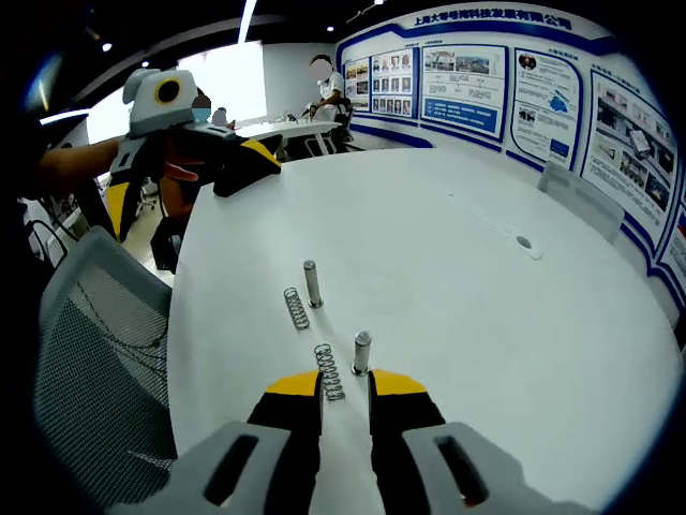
Prompt: depth check: point <291, 243> vs point <173, 150>, which is farther
Tell me briefly.
Response: Farther: point <291, 243>

Prompt: In this image, which is closer: point <339, 83> or point <505, 317>? Tell me briefly.
Response: The nearer one is point <505, 317>.

Prompt: Distance between point <152, 281> and point <291, 243> please
A rough figure will do. Tell me briefly.
Response: Looks like 0.23 meters.

